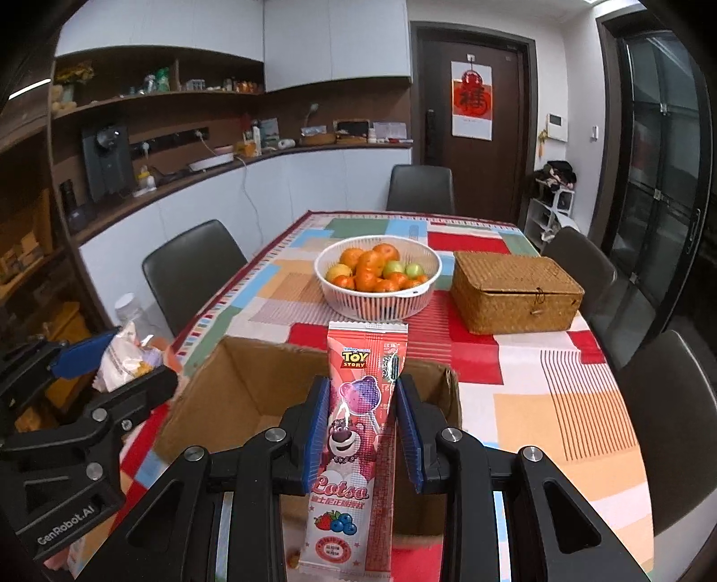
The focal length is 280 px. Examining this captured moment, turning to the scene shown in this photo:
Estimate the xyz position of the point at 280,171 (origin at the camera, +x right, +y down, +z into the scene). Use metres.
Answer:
(-0.573, -0.957, 1.696)

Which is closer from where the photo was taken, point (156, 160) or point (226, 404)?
point (226, 404)

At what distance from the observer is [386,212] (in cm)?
107.4

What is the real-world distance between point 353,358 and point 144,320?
1.099 ft

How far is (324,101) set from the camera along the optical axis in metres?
1.670

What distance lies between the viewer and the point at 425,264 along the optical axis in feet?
1.960

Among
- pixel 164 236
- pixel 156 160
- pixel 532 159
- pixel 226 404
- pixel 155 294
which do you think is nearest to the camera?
pixel 226 404

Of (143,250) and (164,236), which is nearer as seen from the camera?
(143,250)

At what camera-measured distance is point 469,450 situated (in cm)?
6.7

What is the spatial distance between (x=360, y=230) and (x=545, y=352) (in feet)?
2.275

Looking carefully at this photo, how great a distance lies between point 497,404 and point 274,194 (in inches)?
70.74

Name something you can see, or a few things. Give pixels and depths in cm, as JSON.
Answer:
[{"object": "pink Lotso lollipop wrapper", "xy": [354, 430], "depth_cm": 10.4}, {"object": "lidded woven basket", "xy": [516, 291], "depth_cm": 41.9}, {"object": "open cardboard box", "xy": [251, 394], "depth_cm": 31.8}]

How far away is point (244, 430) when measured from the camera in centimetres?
30.1

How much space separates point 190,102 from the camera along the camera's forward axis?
1.103 meters

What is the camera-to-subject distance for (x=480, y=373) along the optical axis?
39.9 centimetres

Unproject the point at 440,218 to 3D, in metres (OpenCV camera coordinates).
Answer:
(0.302, -0.348, 1.001)

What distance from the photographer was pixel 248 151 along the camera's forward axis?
144.1 centimetres

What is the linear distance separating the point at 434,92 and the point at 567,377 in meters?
2.226
